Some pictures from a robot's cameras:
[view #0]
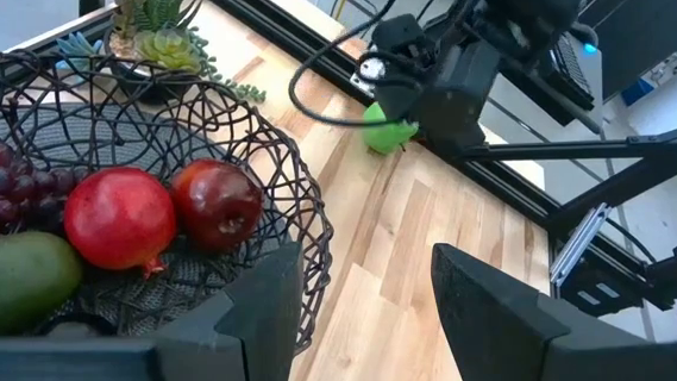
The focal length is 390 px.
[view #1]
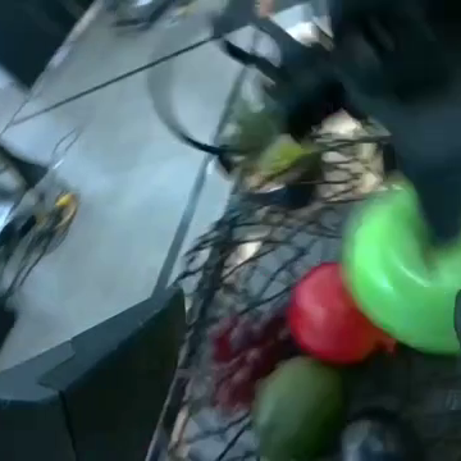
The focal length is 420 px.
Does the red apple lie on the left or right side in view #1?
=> Right.
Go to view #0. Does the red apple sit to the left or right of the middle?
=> Left.
